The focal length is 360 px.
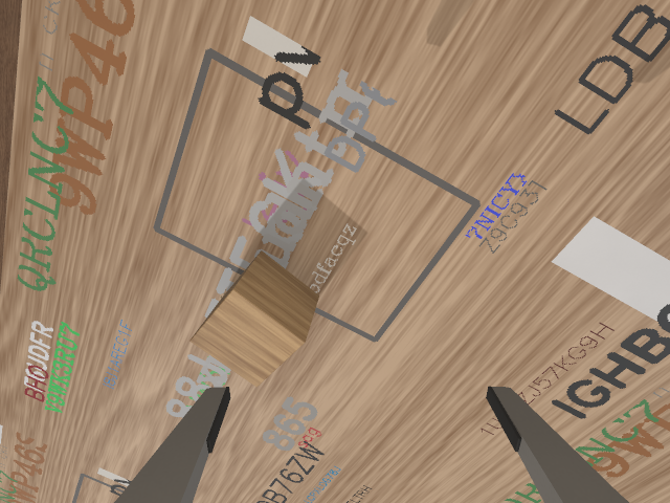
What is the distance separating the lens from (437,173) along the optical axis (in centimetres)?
18.2

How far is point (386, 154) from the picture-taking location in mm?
181

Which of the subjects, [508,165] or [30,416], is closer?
[508,165]

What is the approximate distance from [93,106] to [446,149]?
0.184 meters

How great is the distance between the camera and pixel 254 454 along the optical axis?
0.969ft

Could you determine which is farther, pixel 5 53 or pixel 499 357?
pixel 5 53

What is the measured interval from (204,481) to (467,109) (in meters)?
0.359

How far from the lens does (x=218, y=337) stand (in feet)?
0.615

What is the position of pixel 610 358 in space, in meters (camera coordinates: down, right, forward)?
(0.064, 0.165, 0.215)

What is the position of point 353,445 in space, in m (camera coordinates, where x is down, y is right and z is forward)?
(0.149, 0.014, 0.276)

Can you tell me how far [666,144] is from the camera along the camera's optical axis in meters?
0.163

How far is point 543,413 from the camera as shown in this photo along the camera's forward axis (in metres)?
0.239

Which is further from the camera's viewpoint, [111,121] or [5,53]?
[5,53]

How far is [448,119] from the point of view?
0.559ft

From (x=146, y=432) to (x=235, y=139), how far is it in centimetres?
26.1

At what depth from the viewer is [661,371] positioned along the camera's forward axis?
214 mm

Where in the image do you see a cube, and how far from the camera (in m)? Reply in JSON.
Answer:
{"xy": [259, 321], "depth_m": 0.179}

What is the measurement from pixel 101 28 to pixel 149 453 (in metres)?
0.320
